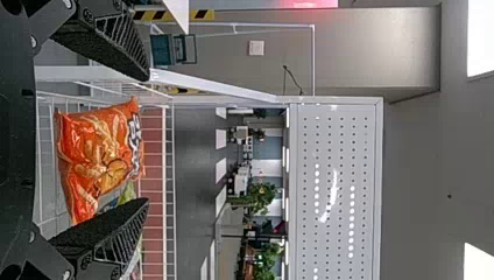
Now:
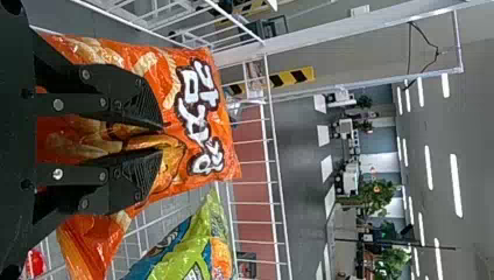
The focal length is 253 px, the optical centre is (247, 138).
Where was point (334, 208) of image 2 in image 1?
[224, 207]
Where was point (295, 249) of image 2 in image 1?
[183, 245]
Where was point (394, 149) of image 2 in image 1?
[279, 157]
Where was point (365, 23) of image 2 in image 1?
[226, 100]
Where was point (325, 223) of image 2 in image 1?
[214, 221]
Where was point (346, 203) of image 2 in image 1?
[235, 203]
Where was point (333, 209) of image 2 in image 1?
[223, 208]
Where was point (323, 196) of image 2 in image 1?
[214, 196]
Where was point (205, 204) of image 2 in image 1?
[125, 191]
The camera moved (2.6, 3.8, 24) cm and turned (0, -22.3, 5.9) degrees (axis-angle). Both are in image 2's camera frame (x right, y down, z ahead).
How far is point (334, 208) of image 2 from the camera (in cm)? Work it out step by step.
In image 1: (224, 207)
Lens distortion: small
With the camera's turn undone = (224, 207) rotated by (0, 22.3, -5.9) degrees = (332, 207)
Parallax in x = 332 - 334 = -2 px, too small to triangulate
Depth ≈ 749.5 cm
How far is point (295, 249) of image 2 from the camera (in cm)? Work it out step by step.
In image 1: (183, 245)
Lens distortion: small
With the camera's turn undone = (183, 245) rotated by (0, 22.3, -5.9) degrees = (294, 244)
Parallax in y = 244 - 249 = -5 px, too small to triangulate
Depth ≈ 406.2 cm
